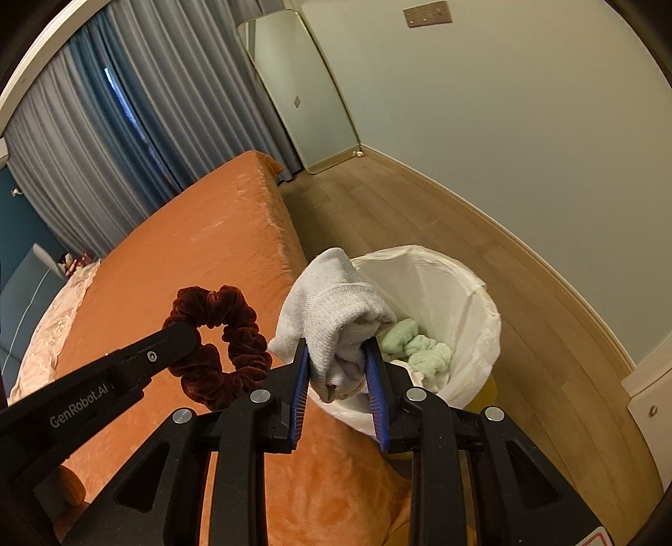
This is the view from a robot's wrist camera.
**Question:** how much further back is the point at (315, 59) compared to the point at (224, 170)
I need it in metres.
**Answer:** About 0.22 m

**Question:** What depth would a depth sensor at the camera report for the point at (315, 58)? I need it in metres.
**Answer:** About 1.44 m

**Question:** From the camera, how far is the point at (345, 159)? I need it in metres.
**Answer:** About 1.97 m

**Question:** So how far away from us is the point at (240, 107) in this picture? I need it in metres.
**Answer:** About 1.50 m

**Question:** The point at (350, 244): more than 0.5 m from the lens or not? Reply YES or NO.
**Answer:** YES

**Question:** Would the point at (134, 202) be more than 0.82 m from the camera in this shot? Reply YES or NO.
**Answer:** YES

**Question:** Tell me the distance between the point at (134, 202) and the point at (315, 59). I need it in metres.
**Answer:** About 1.85 m

